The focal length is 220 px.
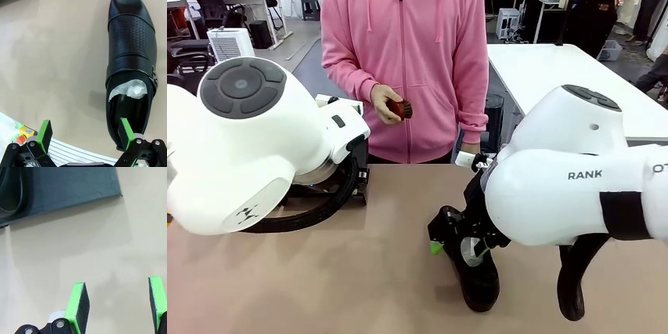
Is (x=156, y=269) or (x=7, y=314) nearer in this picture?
(x=156, y=269)

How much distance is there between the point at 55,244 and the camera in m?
0.38

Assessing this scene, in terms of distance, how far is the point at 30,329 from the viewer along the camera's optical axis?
0.346ft

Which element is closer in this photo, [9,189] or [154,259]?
[9,189]

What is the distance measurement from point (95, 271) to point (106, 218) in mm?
91

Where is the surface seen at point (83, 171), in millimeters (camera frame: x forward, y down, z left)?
(305, -116, 2)

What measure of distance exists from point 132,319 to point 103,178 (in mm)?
226

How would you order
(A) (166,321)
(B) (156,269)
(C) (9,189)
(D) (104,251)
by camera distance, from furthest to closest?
(D) (104,251) → (B) (156,269) → (C) (9,189) → (A) (166,321)

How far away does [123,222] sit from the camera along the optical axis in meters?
0.35

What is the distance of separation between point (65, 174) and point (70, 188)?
0.078ft

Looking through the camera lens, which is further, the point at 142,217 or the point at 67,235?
the point at 67,235

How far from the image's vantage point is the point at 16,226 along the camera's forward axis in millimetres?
401

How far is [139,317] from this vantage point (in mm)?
330

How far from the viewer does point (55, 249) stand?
376mm

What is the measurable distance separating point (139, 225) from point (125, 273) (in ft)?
0.27

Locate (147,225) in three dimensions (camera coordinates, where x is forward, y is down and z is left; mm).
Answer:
(344, -42, -105)

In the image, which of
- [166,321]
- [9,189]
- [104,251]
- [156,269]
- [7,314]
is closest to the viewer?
[166,321]

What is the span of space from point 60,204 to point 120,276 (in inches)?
5.82

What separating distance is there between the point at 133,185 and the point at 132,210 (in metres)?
0.05

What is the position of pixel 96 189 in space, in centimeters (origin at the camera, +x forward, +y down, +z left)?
(30.4, -8.8, -1.8)

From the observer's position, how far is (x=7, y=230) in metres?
0.40

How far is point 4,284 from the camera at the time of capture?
392 millimetres

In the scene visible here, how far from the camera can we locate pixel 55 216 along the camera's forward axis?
384mm
